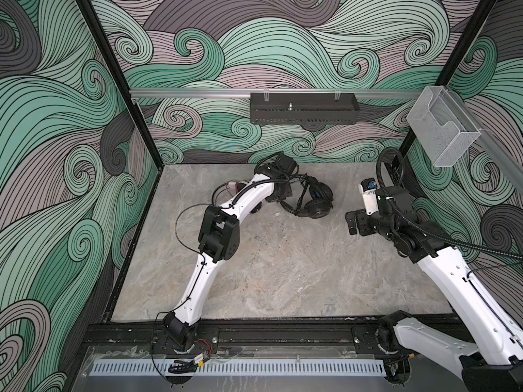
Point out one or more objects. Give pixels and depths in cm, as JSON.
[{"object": "black base mounting rail", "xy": [280, 342], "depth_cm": 76.1}, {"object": "white slotted cable duct", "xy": [98, 368], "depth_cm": 70.6}]
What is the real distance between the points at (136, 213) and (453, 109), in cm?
129.9
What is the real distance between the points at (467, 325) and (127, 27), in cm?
117.9
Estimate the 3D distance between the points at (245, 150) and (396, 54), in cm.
72.6
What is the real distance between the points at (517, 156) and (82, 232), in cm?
127.5
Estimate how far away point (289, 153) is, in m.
1.246
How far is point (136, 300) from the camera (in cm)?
83.0
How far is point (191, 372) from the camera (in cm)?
70.2
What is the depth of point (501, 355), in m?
0.376
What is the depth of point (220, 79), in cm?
96.4
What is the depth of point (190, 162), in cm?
127.9
